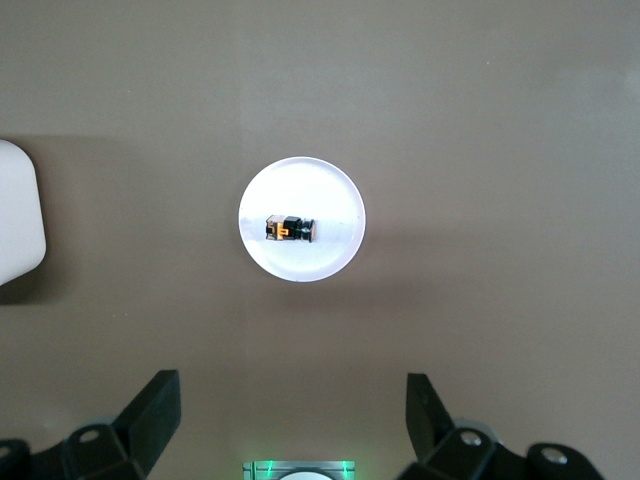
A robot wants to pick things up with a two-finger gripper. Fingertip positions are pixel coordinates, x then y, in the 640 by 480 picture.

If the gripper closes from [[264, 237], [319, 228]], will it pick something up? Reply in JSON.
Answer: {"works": true}

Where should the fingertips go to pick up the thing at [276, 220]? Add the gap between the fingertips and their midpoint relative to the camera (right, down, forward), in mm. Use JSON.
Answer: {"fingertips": [[290, 243], [291, 209]], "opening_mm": 51, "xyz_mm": [-47, -22, 577]}

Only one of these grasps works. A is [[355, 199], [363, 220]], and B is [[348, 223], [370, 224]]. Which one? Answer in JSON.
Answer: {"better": "B", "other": "too_narrow"}

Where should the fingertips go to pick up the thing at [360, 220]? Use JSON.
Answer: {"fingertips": [[288, 285], [292, 260]]}

